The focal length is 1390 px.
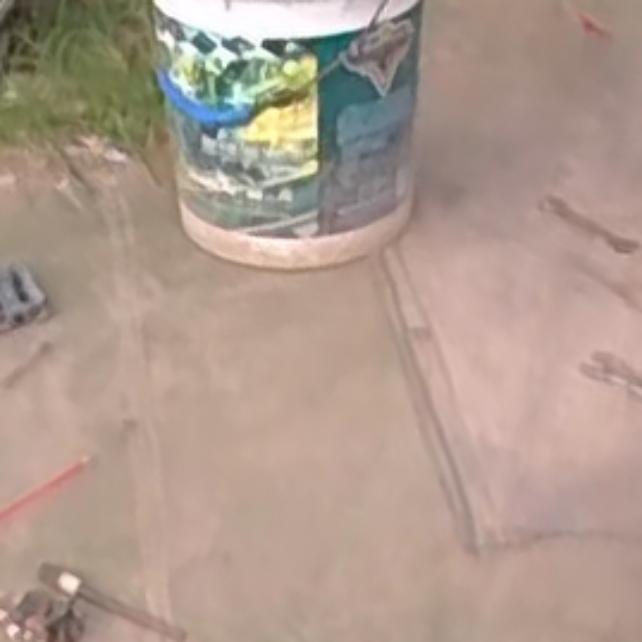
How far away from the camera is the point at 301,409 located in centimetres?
130.0

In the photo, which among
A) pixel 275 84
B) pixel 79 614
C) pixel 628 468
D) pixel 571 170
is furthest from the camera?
pixel 571 170

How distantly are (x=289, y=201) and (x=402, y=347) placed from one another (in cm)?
22.1

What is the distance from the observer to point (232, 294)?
1463 mm

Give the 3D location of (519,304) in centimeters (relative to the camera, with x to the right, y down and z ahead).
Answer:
(20.6, -1.7, 145.6)

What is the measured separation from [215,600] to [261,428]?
0.217 metres

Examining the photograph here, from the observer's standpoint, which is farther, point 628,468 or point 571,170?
point 571,170

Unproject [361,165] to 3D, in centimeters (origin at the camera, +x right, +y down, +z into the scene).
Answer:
(4.3, -16.4, 149.7)

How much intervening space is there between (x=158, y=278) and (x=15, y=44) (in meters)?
0.619

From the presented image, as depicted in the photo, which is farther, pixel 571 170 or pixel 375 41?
pixel 571 170

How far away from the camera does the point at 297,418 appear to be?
50.69 inches

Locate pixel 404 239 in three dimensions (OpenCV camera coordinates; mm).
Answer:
(93, -90, 1570)

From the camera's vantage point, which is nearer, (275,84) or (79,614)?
(79,614)

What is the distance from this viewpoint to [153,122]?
5.919 feet

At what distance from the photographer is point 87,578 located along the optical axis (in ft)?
3.653

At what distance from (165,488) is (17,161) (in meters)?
0.665

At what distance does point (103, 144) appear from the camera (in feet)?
5.713

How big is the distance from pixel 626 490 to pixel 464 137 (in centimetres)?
83.8

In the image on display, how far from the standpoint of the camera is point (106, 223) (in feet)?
5.242

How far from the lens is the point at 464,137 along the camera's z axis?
194.5 cm

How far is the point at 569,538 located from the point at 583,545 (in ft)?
0.047

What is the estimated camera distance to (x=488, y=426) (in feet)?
4.236

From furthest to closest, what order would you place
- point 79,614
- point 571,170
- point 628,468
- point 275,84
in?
point 571,170
point 275,84
point 628,468
point 79,614
